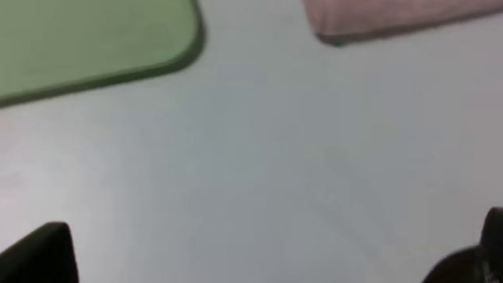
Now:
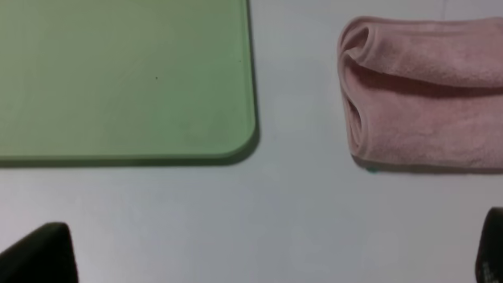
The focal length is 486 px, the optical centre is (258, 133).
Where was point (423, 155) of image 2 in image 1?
[391, 15]
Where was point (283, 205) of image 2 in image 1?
[247, 106]
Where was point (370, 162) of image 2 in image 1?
[334, 36]
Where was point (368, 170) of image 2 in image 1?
[334, 45]
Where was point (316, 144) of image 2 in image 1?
[271, 27]
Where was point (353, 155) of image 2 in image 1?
[316, 33]
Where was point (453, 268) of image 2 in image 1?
[436, 132]
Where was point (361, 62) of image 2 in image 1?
out of view
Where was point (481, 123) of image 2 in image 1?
out of view
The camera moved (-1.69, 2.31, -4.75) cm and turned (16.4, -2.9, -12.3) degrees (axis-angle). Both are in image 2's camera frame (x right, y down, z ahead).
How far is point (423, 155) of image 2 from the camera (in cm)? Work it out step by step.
Match in image 1: (391, 15)
Lens distortion: small
With the camera's turn undone = (391, 15) rotated by (-16.4, 2.9, 12.3) degrees = (422, 188)
Disparity in y = 188 - 155 = 33 px
Pixels from centre = 188 - 133 = 55 px
Depth = (focal length · move down - pixels from centre · move ahead) / disparity = (486 · 2.31 - 55 · (-4.75)) / 33 = (1122.66 - (-261.25)) / 33 = 1383.91 / 33 = 41.9 cm
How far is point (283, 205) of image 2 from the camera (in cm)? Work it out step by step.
Match in image 1: (247, 106)
Lens distortion: small
With the camera's turn undone = (247, 106) rotated by (-16.4, 2.9, 12.3) degrees = (263, 247)
Disparity in y = 247 - 205 = 42 px
Pixels from centre = 247 - 133 = 114 px
Depth = (focal length · move down - pixels from centre · move ahead) / disparity = (486 · 2.31 - 114 · (-4.75)) / 42 = (1122.66 - (-541.5)) / 42 = 1664.16 / 42 = 39.6 cm
